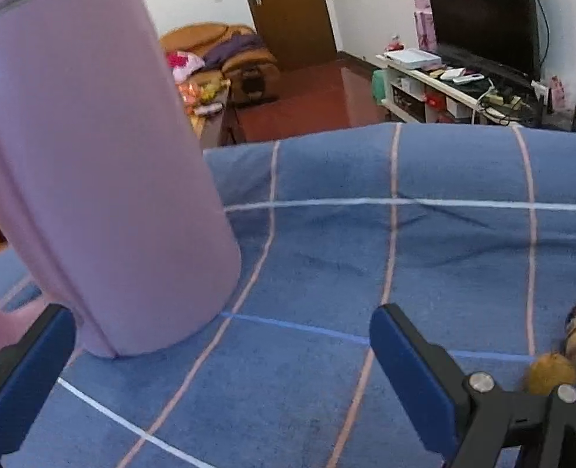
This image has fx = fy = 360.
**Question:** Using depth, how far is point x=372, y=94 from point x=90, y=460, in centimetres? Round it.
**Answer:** roughly 310 cm

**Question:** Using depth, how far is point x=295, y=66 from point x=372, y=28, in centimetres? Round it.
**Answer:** roughly 131 cm

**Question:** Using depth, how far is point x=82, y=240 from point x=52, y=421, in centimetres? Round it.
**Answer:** roughly 12 cm

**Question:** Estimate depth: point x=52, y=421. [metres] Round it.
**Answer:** roughly 0.15 m

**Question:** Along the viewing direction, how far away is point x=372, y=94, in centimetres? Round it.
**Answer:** roughly 283 cm

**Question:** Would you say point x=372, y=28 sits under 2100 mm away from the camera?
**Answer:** no

